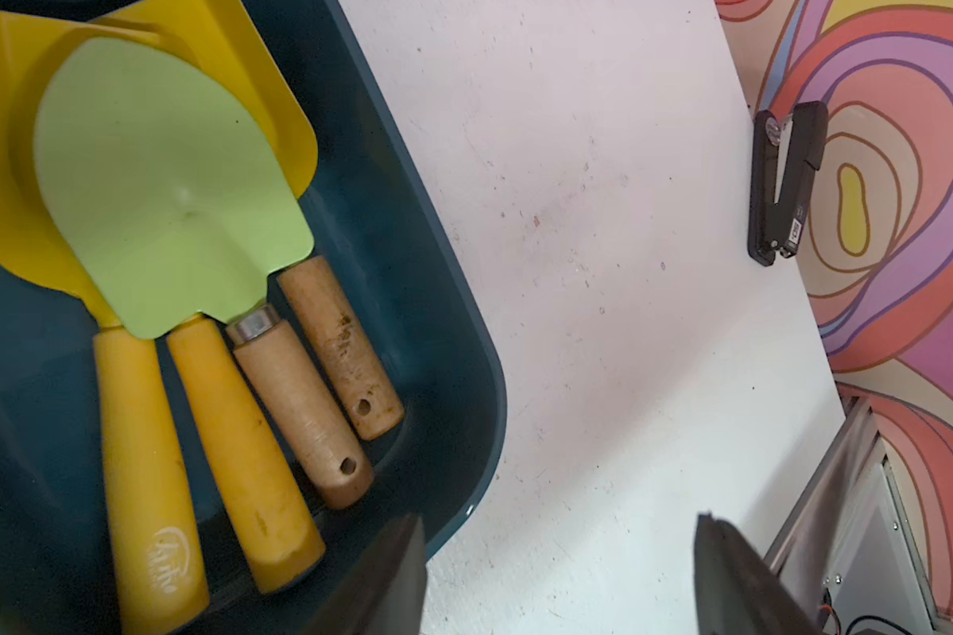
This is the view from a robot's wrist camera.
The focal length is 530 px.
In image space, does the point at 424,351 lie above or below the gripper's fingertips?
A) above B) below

A) above

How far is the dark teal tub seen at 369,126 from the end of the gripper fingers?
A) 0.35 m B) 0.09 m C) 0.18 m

C) 0.18 m

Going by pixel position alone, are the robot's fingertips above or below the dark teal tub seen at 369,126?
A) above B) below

B) below

